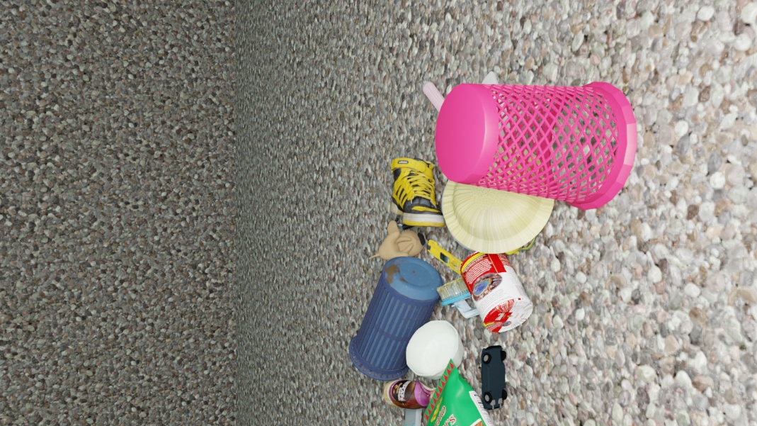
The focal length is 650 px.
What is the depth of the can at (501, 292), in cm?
108.6
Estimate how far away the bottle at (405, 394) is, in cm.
134.2
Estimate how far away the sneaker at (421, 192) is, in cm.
130.0
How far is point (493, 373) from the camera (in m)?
1.118
